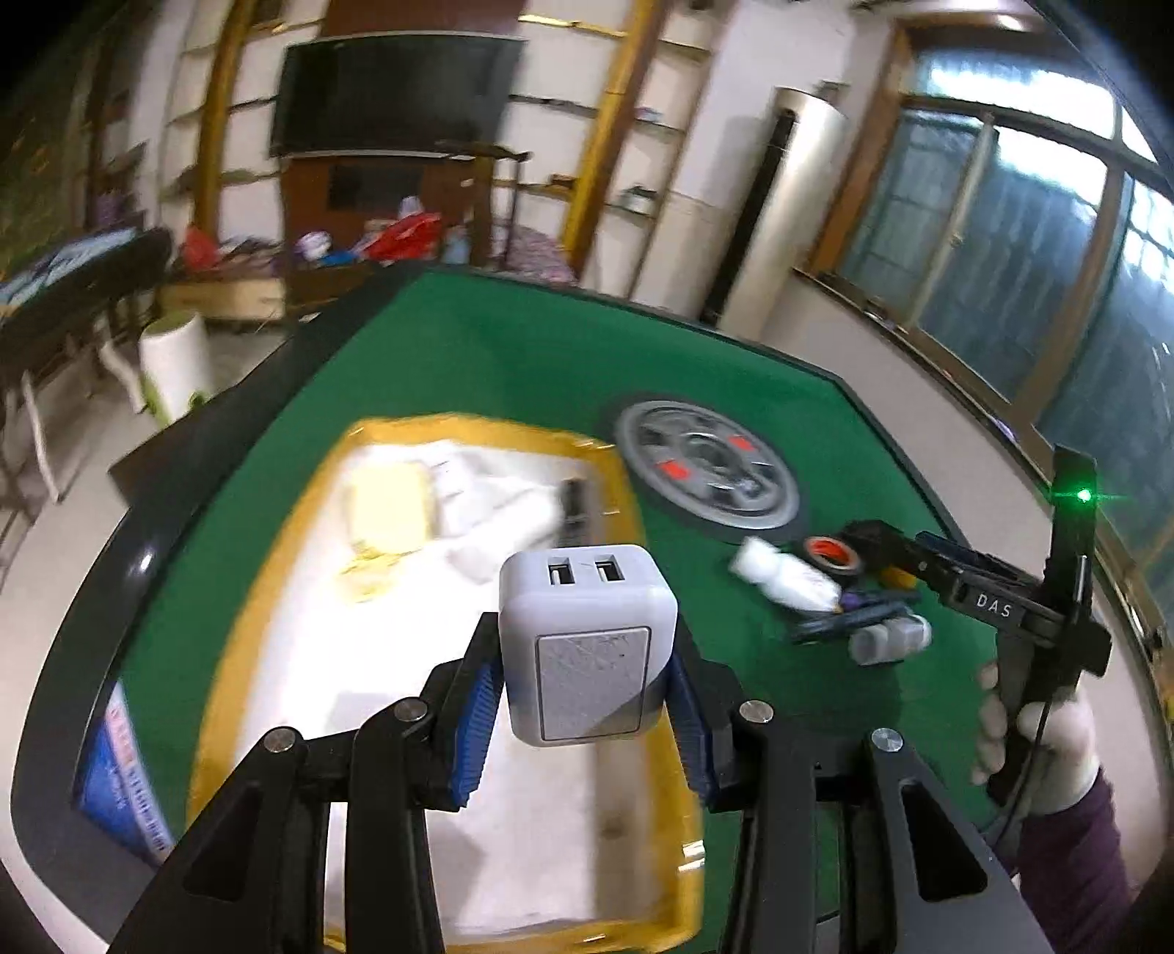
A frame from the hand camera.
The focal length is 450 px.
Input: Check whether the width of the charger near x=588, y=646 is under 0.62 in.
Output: No
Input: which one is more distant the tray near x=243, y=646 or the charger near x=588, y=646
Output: The tray
